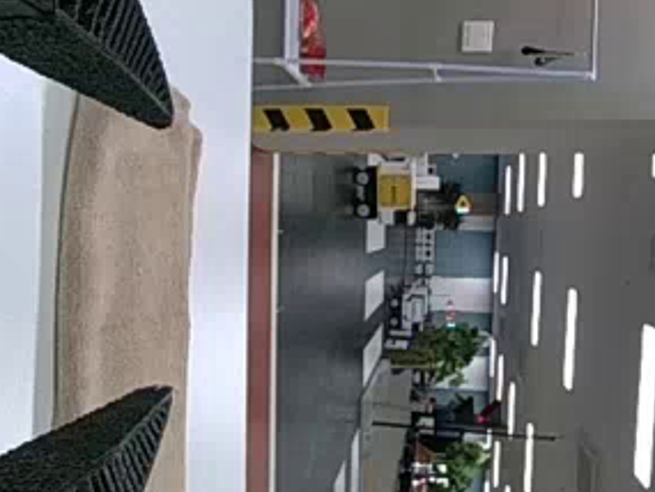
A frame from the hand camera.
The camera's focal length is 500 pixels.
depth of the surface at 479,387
I'd estimate 9.671 metres.
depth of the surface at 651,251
I'd estimate 3.663 metres.
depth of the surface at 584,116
I'd estimate 1.886 metres.
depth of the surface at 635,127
I'd estimate 1.951 metres.
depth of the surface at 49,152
I'd estimate 0.338 metres.
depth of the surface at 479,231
I'd estimate 9.796 metres.
